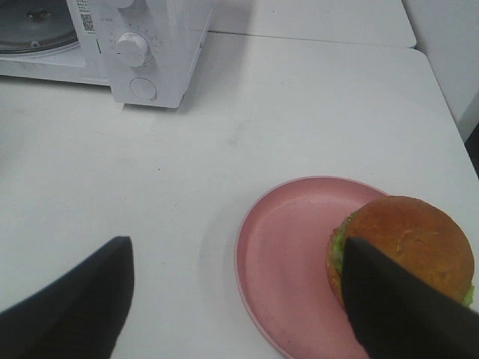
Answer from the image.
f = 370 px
Operator: how far from the pink plate at pixel (284, 254) are the gripper tips right now
In cm, please.
Robot: 27.7 centimeters
Operator: The burger at pixel (412, 240) is how far from the camera, in cm?
Robot: 29.3 centimeters
Operator: what's the side-to-side gap from the fingers to the burger at pixel (412, 240)
In cm, please.
Robot: right 13.8 centimeters
